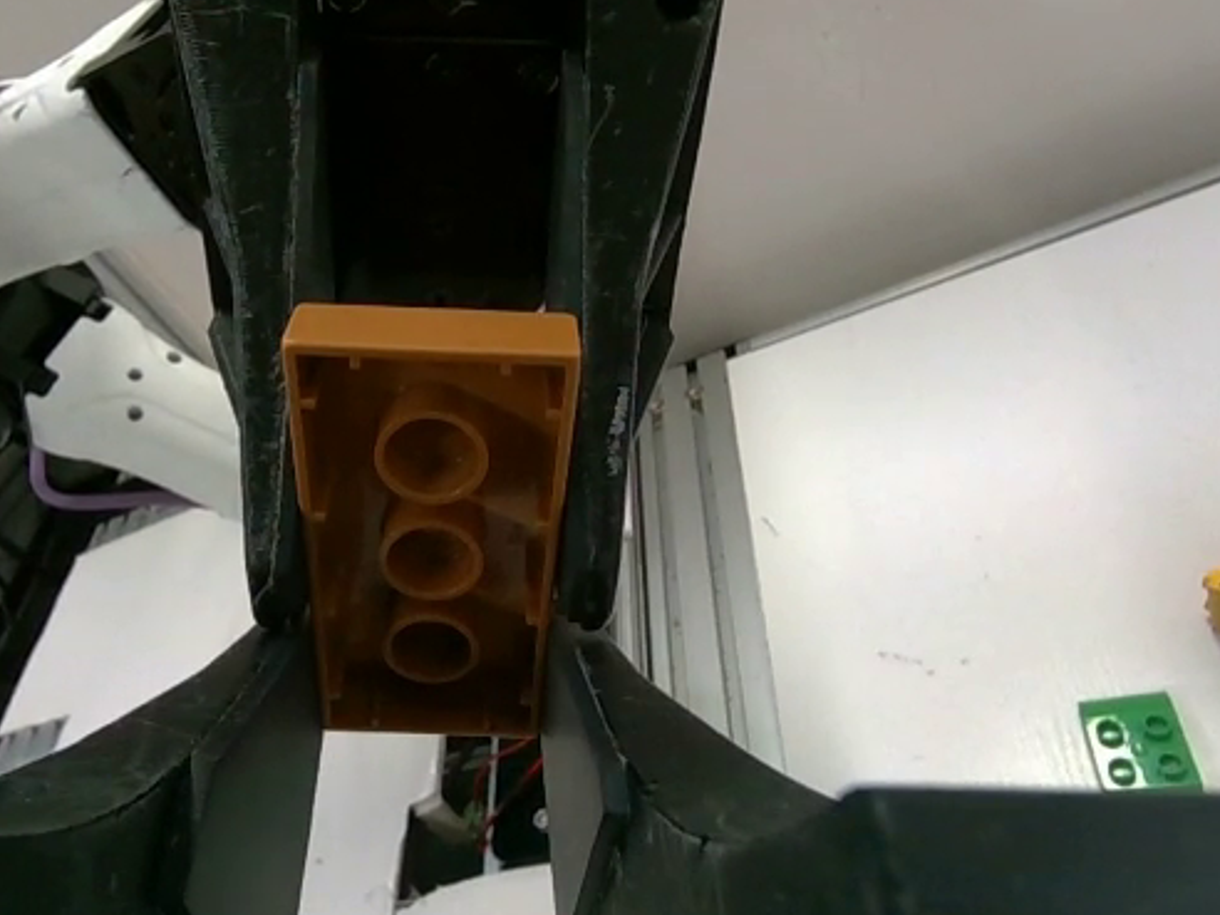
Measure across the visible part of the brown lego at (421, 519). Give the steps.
True size ≈ 3.0 cm
Edges: (303, 514), (556, 526)
Size in the image = sqrt((556 - 303)^2 + (526 - 514)^2) = 253 px
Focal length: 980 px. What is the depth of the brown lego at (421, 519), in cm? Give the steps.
Depth = focal length * true size / size in the image = 980 * 3.0 / 253 = 11.6 cm
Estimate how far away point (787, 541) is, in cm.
54.6
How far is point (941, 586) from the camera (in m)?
0.478
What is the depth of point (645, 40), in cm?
12.2
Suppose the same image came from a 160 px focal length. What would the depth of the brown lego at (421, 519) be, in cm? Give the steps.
Depth = focal length * true size / size in the image = 160 * 3.0 / 253 = 1.9 cm
